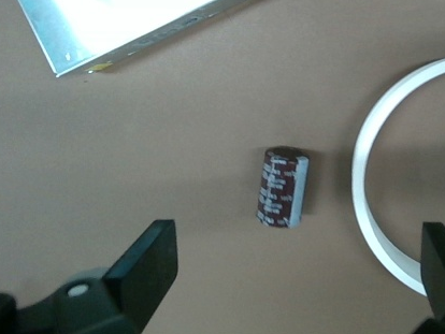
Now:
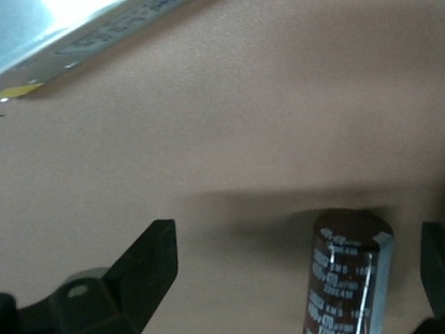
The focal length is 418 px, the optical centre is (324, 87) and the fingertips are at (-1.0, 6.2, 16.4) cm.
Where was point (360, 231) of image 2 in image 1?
[289, 153]
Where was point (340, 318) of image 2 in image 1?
[275, 200]
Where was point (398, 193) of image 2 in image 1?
[315, 137]
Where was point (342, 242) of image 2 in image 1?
[278, 157]
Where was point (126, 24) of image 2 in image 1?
[166, 32]
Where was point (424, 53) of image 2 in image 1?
[333, 58]
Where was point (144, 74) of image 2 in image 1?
[173, 61]
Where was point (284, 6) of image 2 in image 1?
[256, 27]
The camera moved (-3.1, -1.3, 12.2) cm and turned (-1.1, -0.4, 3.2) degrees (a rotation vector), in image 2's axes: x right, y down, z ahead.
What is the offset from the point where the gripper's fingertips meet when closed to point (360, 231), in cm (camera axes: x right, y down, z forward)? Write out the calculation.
Same point in image 1: (289, 153)
Lens distortion: small
Corrected for the turn = (289, 153) rotated by (1.1, 0.4, -3.2) degrees = (296, 147)
Disparity in y = 147 - 231 = -84 px
Pixels from centre = 147 - 87 = 60 px
Depth = (focal length * move down - pixels from centre * move ahead) / disparity = (418 * (-1.3) - 60 * 12.2) / (-84) = (-543.4 - 732) / (-84) = -1275.4 / (-84) = 15.2 cm
Right of the camera = (x - centre x) * depth / focal length = (360 - 324) * 15.2 / 418 = 1.3 cm
Down from the camera = (y - centre y) * depth / focal length = (231 - 87) * 15.2 / 418 = 5.2 cm
From the fingertips = (right, down, depth) - fingertips = (1.3, 5.2, 15.2) - (-1.0, 6.2, 16.4) = (2.3, -1.0, -1.2) cm
Between the fingers? maybe
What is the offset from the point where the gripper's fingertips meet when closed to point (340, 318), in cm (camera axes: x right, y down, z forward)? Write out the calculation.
Same point in image 1: (275, 200)
Lens distortion: small
Corrected for the turn = (275, 200) rotated by (1.1, 0.4, -3.2) degrees = (284, 194)
Disparity in y = 194 - 318 = -124 px
Pixels from centre = 194 - 87 = 107 px
Depth = (focal length * move down - pixels from centre * move ahead) / disparity = (418 * (-1.3) - 107 * 12.2) / (-124) = (-543.4 - 1305.4) / (-124) = -1848.8 / (-124) = 14.9 cm
Right of the camera = (x - centre x) * depth / focal length = (340 - 324) * 14.9 / 418 = 0.6 cm
Down from the camera = (y - centre y) * depth / focal length = (318 - 87) * 14.9 / 418 = 8.2 cm
From the fingertips = (right, down, depth) - fingertips = (0.6, 8.2, 14.9) - (-1.0, 6.2, 16.4) = (1.6, 2.0, -1.5) cm
Between the fingers? no
